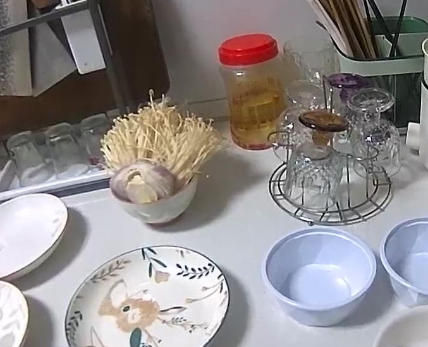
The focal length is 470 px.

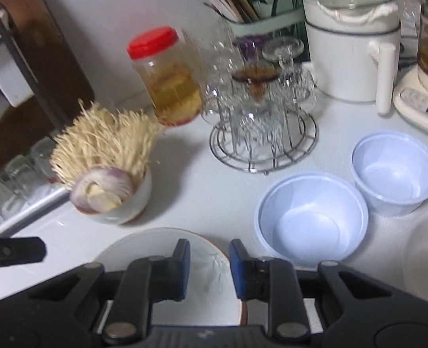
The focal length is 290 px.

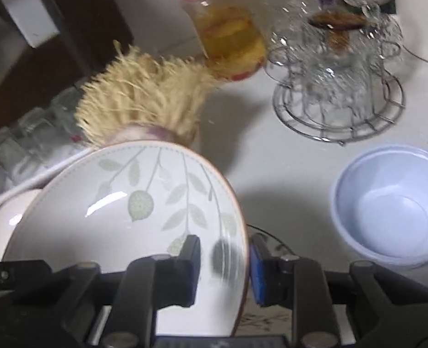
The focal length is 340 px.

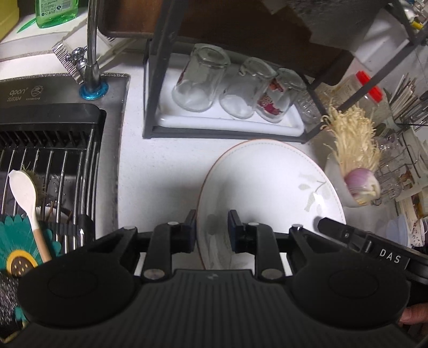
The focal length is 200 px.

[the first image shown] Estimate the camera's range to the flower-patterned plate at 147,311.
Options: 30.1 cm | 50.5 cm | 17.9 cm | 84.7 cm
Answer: 50.5 cm
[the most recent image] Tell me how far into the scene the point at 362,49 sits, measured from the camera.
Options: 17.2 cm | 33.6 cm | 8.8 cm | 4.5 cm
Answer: 17.2 cm
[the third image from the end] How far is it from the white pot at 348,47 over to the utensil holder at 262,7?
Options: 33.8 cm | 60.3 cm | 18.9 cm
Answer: 18.9 cm
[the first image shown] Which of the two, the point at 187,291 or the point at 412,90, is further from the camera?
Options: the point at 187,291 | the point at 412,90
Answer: the point at 412,90
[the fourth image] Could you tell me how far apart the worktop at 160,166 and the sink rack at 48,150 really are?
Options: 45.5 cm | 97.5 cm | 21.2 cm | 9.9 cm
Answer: 21.2 cm
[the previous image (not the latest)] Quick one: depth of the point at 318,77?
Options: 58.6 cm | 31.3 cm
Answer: 31.3 cm
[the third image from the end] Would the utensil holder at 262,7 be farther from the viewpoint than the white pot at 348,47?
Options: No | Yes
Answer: Yes
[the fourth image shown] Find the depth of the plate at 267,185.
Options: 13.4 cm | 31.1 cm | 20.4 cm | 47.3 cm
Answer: 20.4 cm
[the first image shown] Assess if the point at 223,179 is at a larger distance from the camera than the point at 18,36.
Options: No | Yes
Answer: Yes
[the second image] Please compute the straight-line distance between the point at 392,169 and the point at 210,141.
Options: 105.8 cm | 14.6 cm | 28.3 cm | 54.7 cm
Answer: 28.3 cm
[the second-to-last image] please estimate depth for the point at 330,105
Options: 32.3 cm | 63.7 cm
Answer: 32.3 cm
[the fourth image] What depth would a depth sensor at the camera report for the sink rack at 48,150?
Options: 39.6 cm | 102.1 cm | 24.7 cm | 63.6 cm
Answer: 24.7 cm
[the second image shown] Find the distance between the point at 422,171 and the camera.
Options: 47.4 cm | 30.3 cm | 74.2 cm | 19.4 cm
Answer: 30.3 cm
